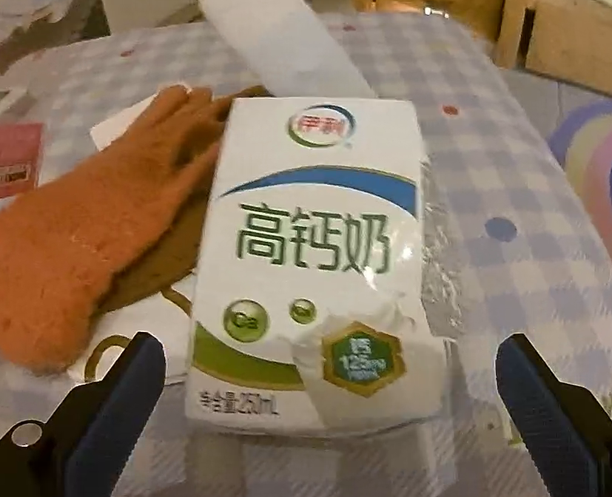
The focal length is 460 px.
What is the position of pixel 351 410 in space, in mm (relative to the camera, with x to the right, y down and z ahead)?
(11, 41, 110)

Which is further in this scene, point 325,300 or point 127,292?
point 127,292

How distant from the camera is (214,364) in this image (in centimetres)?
11.6

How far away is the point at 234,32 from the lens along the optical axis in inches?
5.99

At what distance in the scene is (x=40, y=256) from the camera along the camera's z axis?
0.154 metres

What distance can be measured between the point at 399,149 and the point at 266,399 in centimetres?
8.2

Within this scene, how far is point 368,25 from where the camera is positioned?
13.54 inches

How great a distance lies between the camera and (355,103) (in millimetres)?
140

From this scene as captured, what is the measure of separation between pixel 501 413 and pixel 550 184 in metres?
0.135

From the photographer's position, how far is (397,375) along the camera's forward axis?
0.372 ft

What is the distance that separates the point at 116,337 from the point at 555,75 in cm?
128.9

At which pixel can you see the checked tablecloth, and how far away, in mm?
(509, 188), 209 mm

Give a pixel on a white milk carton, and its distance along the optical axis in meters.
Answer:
[317,247], 0.127 meters

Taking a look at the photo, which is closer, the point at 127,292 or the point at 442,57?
the point at 127,292

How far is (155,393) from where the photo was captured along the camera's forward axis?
10.5 cm

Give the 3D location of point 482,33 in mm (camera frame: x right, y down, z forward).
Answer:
(537, -653, 1208)

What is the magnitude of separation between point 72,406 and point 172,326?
8.7cm

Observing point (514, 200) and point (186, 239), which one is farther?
point (514, 200)

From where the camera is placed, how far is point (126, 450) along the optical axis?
86 mm
